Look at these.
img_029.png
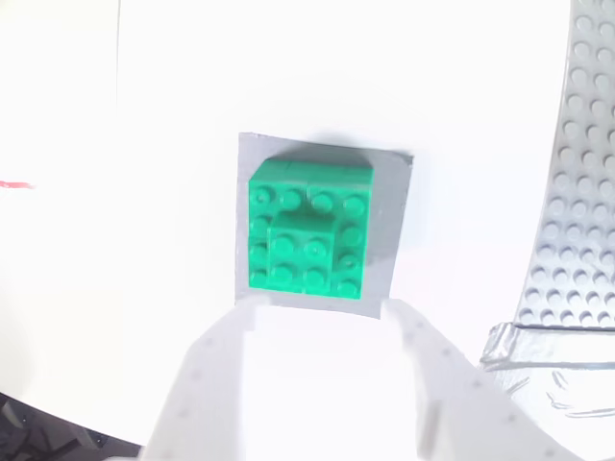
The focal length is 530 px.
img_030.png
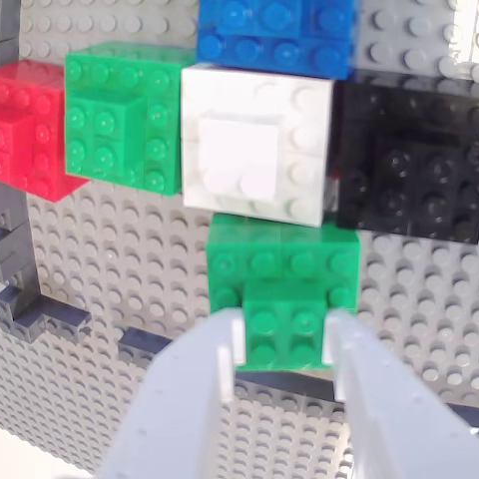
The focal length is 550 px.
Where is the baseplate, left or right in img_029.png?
Right
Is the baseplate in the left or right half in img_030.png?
Left
